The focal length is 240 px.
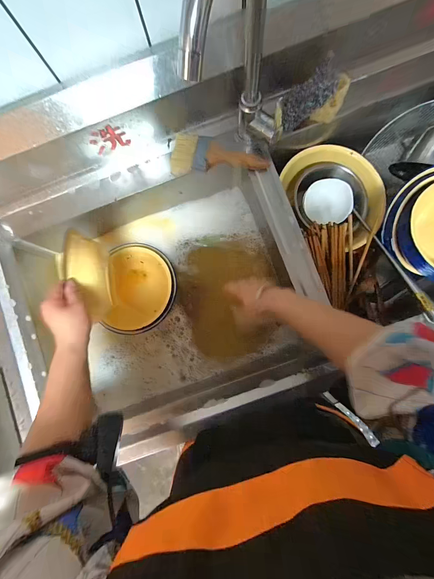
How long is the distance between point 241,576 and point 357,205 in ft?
2.153

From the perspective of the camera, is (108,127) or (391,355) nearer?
(391,355)

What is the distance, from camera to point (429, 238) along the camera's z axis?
0.552m

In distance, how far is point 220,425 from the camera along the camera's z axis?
0.427 m

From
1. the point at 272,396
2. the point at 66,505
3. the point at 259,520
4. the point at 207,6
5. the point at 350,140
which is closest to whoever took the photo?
the point at 259,520

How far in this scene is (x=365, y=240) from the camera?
53.6 cm

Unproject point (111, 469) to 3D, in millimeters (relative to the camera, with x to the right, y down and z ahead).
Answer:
(-131, 224, 292)

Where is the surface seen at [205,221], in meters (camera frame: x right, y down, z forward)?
(-0.027, -0.165, 0.597)

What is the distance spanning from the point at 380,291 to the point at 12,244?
32.31 inches

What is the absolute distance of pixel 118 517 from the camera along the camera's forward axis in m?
0.301

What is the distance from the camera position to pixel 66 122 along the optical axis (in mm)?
398

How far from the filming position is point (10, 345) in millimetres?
473

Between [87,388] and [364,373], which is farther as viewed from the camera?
[87,388]

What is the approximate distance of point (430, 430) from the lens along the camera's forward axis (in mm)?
203

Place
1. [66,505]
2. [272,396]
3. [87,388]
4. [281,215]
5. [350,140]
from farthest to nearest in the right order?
[350,140]
[281,215]
[272,396]
[87,388]
[66,505]

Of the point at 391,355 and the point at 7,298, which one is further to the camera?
the point at 7,298

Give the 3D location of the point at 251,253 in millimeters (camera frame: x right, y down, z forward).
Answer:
(85, -87, 587)

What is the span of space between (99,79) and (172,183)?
7.42 inches

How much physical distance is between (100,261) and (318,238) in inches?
16.63

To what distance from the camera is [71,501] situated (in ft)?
0.815

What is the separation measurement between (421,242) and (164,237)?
61.1cm

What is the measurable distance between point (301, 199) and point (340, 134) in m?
0.178

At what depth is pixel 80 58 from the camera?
0.362 meters
